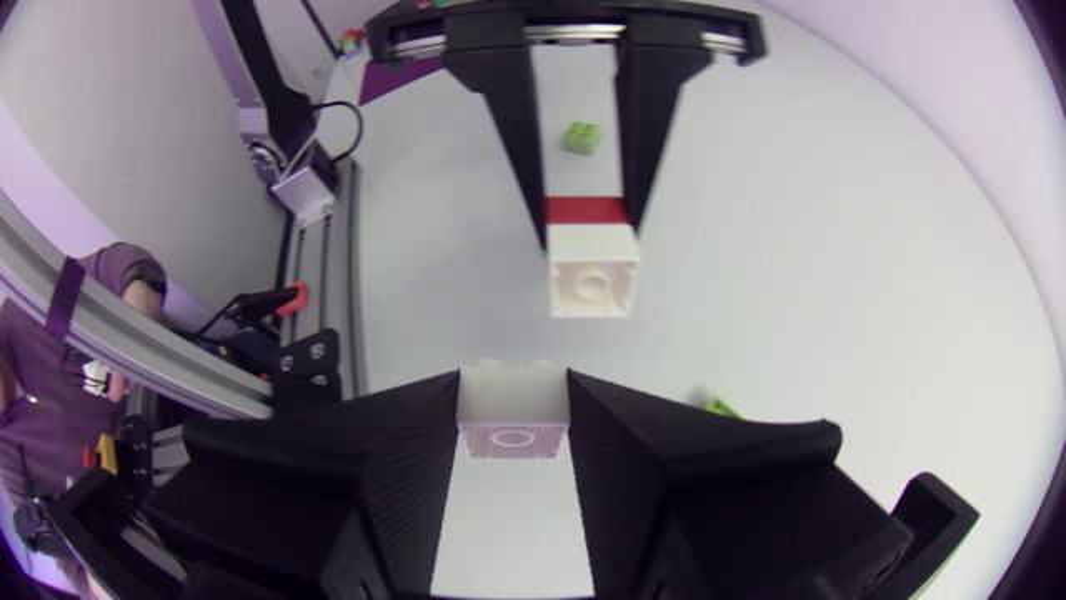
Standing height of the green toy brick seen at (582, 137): 20 mm
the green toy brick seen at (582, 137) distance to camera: 372 mm
